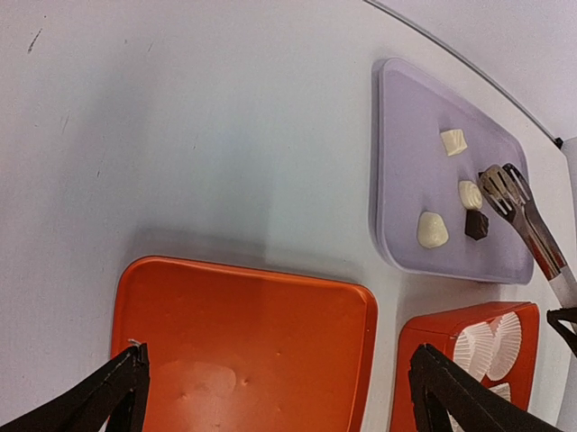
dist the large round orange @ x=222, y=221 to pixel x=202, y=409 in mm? Large round orange not visible.
